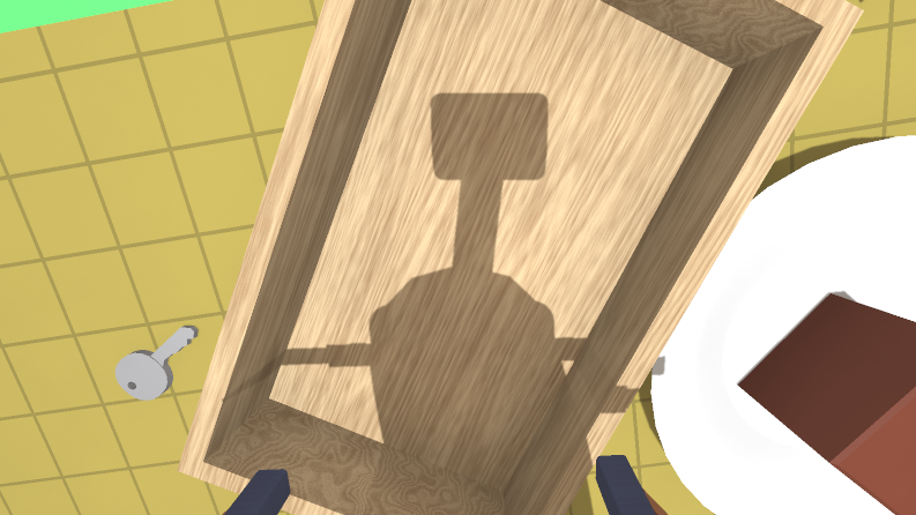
[request] Along the line the hand is pointing, how far ahead of the fingertips does the tray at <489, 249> lie?
1) 15.4 centimeters
2) 8.2 centimeters
[reply] 2
[request] With depth held fixed, what translation aligns the gripper with the block?
1) right by 13.8 centimeters / up by 0.2 centimeters
2) left by 13.8 centimeters / up by 0.2 centimeters
[reply] 1
[request] In this wrist-cam shot, is the key right of the fingers?
1) No
2) Yes
[reply] 1
[request] fingertips to the block, forward component along the tool axis only?
1) 2.5 centimeters
2) 9.7 centimeters
3) 4.9 centimeters
4) 19.2 centimeters
[reply] 1
[request] how far to strafe and how far to raise or lower to aim at the plate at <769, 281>
1) right by 13.3 centimeters / up by 3.1 centimeters
2) left by 13.3 centimeters / down by 3.1 centimeters
3) left by 13.3 centimeters / up by 3.1 centimeters
4) right by 13.3 centimeters / down by 3.1 centimeters
[reply] 1
[request] What three-part shift, in the hand's frame, reaches the spot at <655, 87>?
1) left by 7.8 centimeters / down by 10.8 centimeters / forward by 8.0 centimeters
2) right by 7.8 centimeters / down by 10.8 centimeters / forward by 8.0 centimeters
3) right by 7.8 centimeters / up by 10.8 centimeters / forward by 8.0 centimeters
4) left by 7.8 centimeters / up by 10.8 centimeters / forward by 8.0 centimeters
[reply] 3
[request] Gripper vs the spot at <848, 17> in the camera picture: move up or move down to point straight at it?
1) up
2) down
[reply] 1
